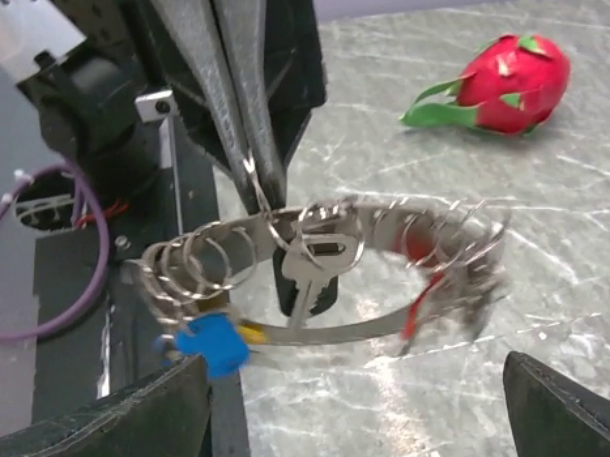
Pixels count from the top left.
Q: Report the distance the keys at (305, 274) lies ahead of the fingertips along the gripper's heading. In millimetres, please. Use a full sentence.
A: Looking down the gripper's axis, the fingertips are behind the keys at (305, 274) by 29 mm.
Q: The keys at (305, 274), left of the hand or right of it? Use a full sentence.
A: Compared with the jaws, the keys at (305, 274) are off to the left.
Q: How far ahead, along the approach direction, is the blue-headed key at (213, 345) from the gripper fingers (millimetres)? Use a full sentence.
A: For the fingertips to be even with the blue-headed key at (213, 345), the arm must advance 8 mm.
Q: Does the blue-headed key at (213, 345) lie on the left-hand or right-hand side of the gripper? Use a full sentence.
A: The blue-headed key at (213, 345) is positioned to the gripper's left.
